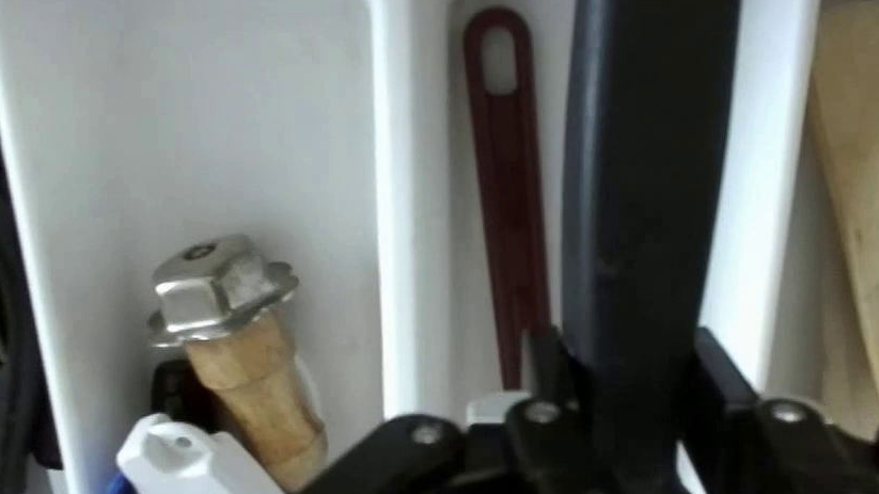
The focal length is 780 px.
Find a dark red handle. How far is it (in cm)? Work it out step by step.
Position in the image: (514, 189)
Edge pixels: (481, 199), (541, 194)
Size in pixels = sqrt((541 - 481)^2 + (199 - 194)^2) = 60 px
Actual size ≈ 1.8 cm
Distance = focal length * actual size / size in pixels = 780 * 1.8 / 60 = 23.4 cm
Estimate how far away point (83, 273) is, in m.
0.219
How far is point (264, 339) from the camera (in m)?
0.221
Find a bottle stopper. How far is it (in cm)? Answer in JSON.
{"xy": [242, 348], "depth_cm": 21.8}
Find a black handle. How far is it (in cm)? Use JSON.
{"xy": [654, 145], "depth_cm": 13.6}
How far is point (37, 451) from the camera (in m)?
0.247
